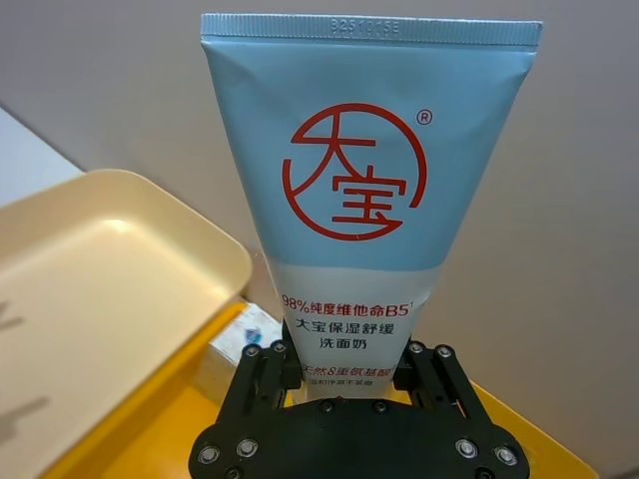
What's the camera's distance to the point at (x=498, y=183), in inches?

10.8 in

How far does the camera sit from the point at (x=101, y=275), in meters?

0.469 m

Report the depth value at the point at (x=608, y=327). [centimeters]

27.9 cm

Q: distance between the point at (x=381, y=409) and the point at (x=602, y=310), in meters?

0.239 m

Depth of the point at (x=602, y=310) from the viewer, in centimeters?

27.6 cm

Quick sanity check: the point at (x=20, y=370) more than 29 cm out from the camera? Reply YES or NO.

YES

